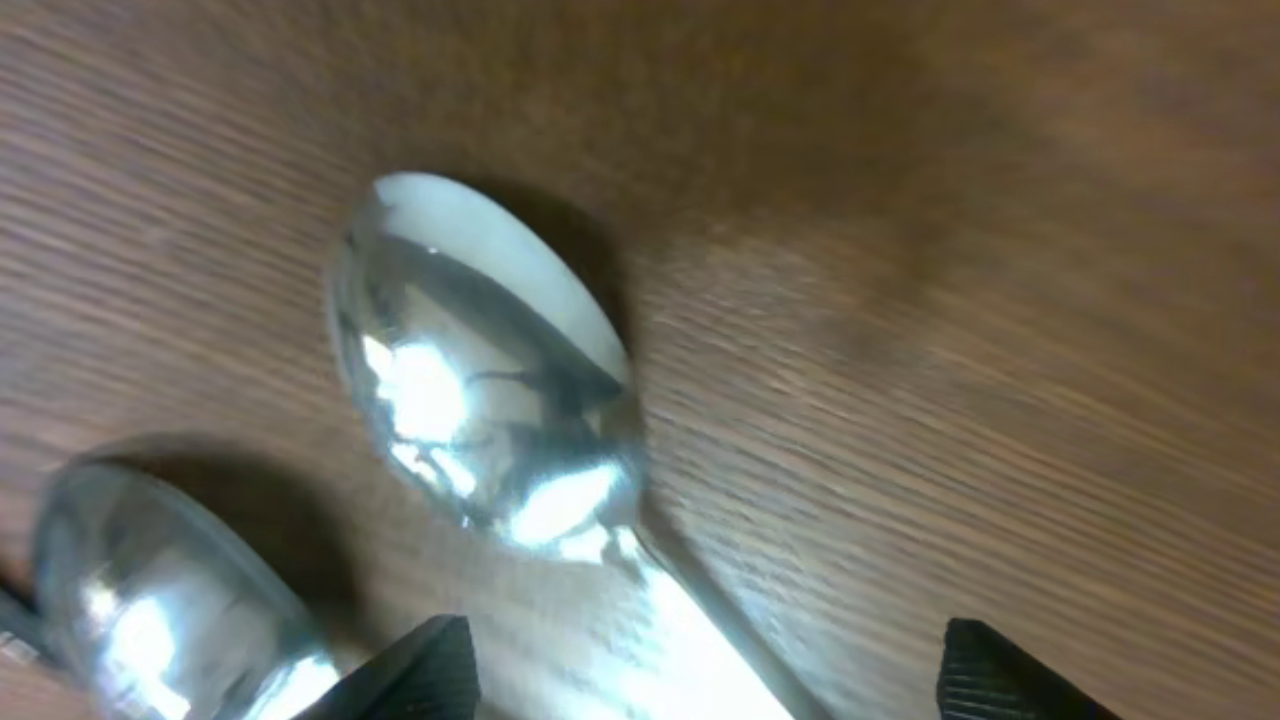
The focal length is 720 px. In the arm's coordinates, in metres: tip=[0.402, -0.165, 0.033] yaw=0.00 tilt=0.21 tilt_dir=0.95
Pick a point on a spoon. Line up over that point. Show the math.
Spoon: pixel (481, 357)
Where the gripper would land: (674, 524)
Error right in the image: about -0.029 m
Error up in the image: about 0.035 m
Image right, in the arm's axes = (cos(yaw), sin(yaw)) = (cos(0.00), sin(0.00)) = (1.000, 0.000)
Image up, in the arm's axes = (-sin(yaw), cos(yaw)) = (0.000, 1.000)
Move = error right * image right + error up * image up = -0.029 * (1.000, 0.000) + 0.035 * (0.000, 1.000) = (-0.029, 0.035) m
Goal = tip + move = (0.402, -0.165) + (-0.029, 0.035) = (0.373, -0.130) m
Length of the move = sqrt((-0.029)^2 + 0.035^2) = 0.045 m
Already lined up (within 0.02 m)? 0.045 >= 0.02, so no
